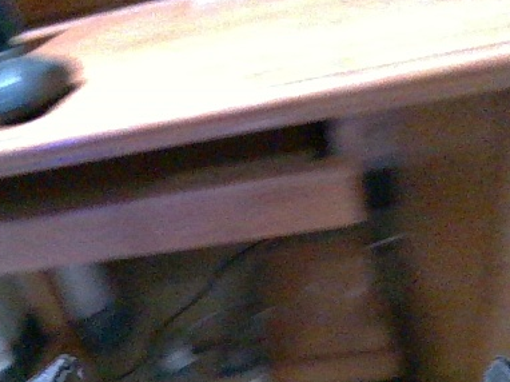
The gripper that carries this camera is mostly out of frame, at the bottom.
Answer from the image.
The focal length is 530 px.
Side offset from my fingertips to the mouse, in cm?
left 17.3

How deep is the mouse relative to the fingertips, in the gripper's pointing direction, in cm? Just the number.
33.7

